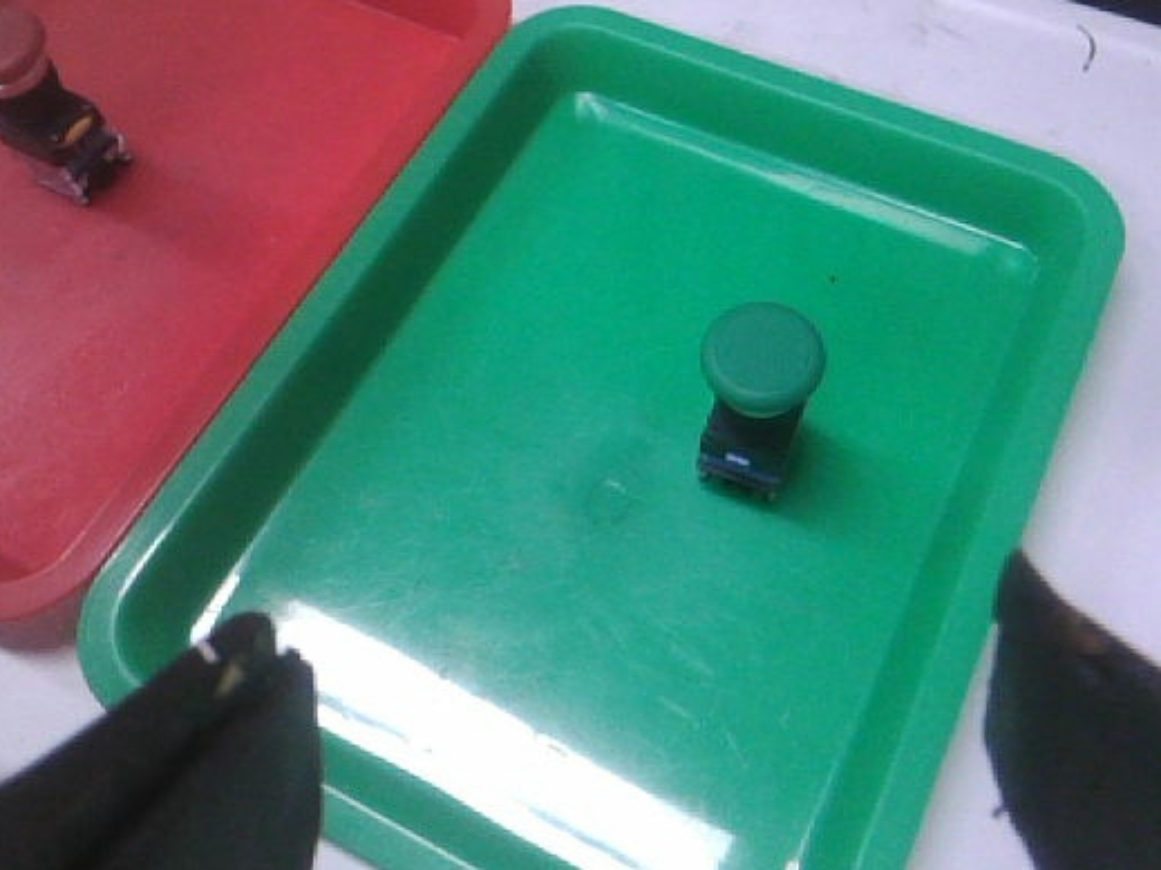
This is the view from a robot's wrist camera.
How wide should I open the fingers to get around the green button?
3.7 cm

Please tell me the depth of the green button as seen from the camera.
Around 33.4 cm.

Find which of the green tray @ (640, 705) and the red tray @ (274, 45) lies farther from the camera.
The red tray is farther.

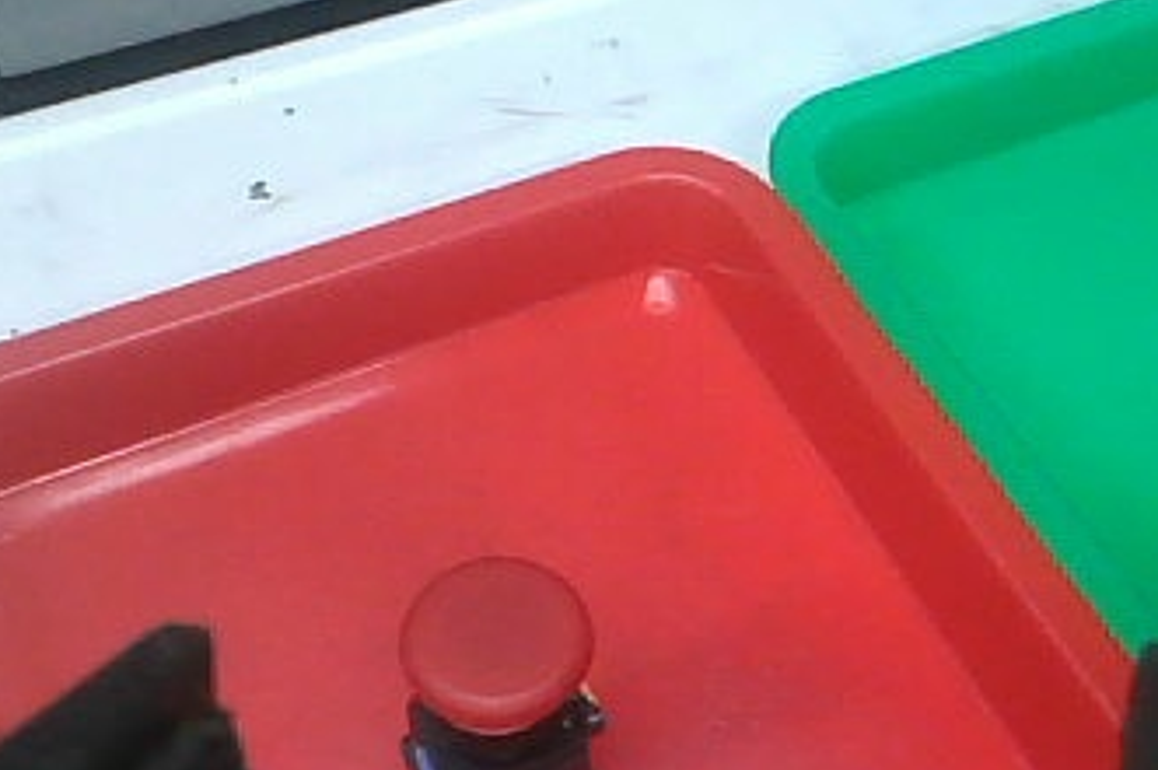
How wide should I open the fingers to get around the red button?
3.6 cm

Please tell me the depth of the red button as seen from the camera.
Around 33.6 cm.

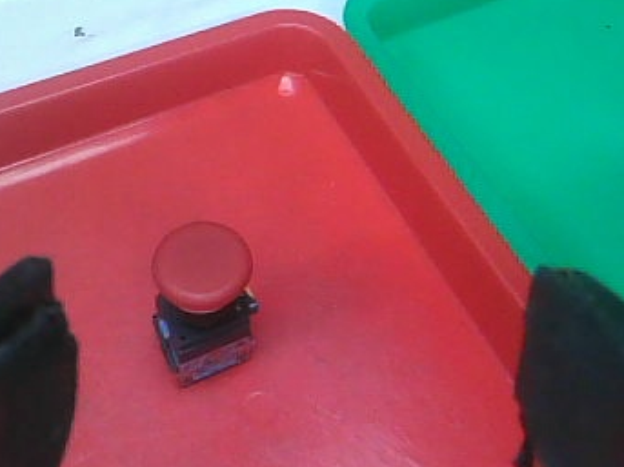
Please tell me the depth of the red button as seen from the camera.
Around 33.9 cm.

